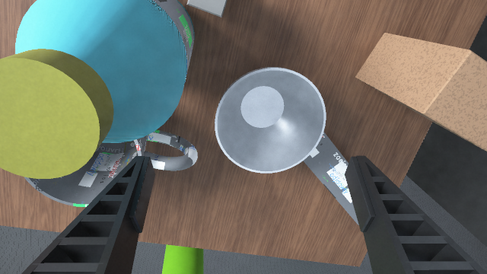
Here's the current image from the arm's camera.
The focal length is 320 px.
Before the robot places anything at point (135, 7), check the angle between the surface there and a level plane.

64°

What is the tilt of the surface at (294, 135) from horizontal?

57°

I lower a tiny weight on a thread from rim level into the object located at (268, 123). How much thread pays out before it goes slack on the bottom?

4.0 cm

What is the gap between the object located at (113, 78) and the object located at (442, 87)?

14.1 cm

